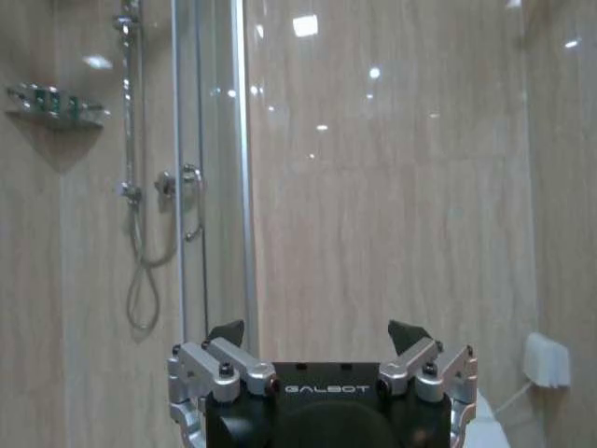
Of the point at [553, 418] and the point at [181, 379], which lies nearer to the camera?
point at [181, 379]
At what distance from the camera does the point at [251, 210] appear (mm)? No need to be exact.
1229
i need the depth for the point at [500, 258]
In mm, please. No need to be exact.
1137
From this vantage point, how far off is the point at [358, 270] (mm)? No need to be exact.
1194
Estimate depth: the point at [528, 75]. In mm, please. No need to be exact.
1134
